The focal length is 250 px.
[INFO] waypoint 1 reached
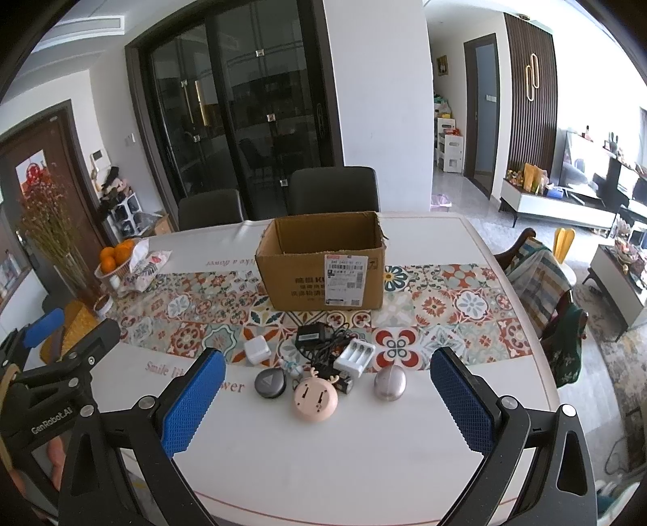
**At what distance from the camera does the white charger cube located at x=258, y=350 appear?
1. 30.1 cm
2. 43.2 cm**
2

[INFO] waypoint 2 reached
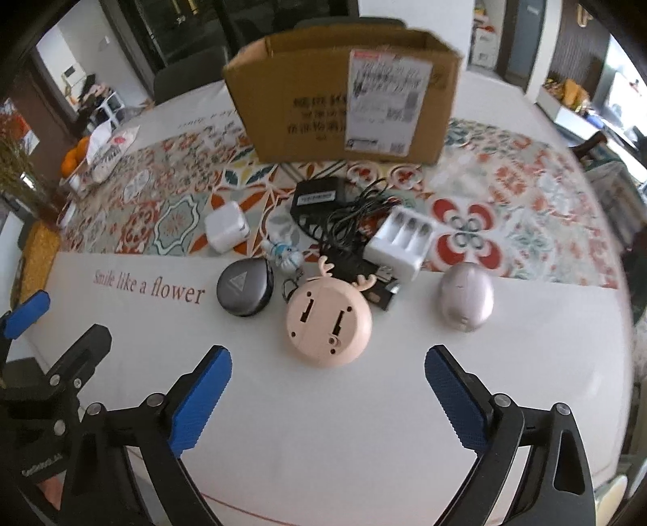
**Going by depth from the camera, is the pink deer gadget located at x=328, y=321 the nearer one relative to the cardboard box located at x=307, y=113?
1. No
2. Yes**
2

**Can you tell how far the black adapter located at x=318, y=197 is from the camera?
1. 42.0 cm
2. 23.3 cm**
2

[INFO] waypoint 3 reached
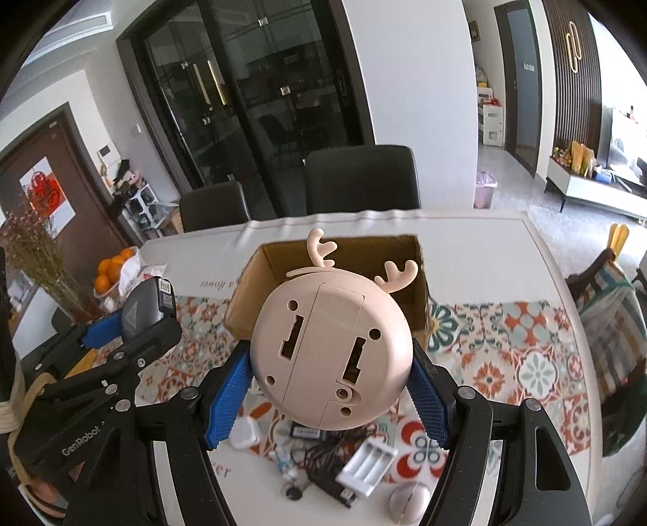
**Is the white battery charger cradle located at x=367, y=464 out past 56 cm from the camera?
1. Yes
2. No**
2

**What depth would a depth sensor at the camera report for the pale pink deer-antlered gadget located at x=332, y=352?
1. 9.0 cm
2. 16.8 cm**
1

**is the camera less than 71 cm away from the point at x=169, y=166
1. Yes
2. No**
2

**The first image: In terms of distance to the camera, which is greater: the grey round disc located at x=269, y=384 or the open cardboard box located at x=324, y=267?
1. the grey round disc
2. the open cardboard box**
2

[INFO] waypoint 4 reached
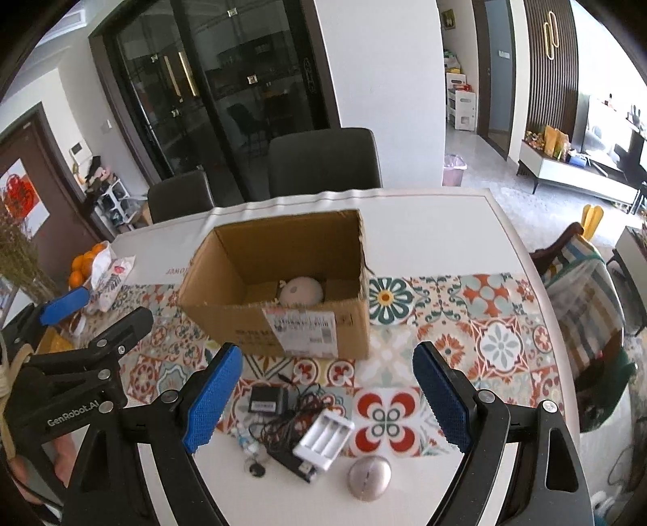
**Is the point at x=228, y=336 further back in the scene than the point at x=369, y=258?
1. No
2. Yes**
1

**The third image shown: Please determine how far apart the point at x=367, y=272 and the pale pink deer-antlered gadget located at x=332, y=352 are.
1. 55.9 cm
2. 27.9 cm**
2

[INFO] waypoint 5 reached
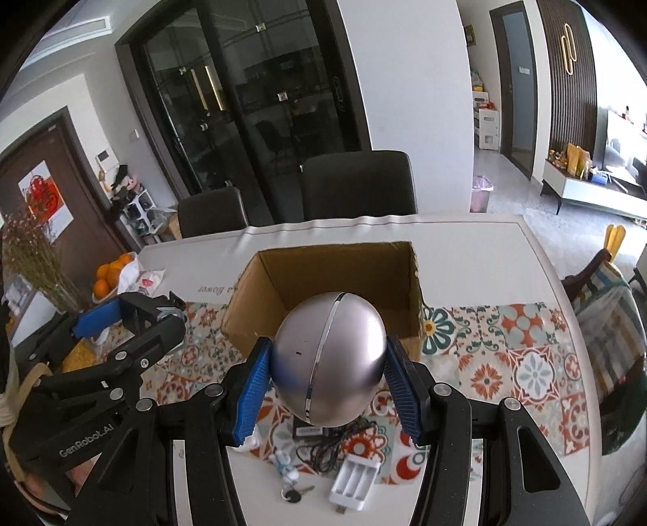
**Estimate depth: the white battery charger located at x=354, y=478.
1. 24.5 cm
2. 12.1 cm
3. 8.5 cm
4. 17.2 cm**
1

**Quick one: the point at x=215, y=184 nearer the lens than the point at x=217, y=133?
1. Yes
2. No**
2

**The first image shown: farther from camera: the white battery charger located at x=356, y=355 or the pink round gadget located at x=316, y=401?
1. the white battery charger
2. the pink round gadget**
1

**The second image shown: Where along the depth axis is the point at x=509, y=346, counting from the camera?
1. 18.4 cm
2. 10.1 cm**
1

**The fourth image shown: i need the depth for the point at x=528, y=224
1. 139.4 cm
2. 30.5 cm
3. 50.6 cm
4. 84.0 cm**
1

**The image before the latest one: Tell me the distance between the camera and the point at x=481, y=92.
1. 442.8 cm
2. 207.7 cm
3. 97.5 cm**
2

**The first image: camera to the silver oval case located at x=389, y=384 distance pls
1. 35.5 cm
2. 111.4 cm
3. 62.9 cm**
1

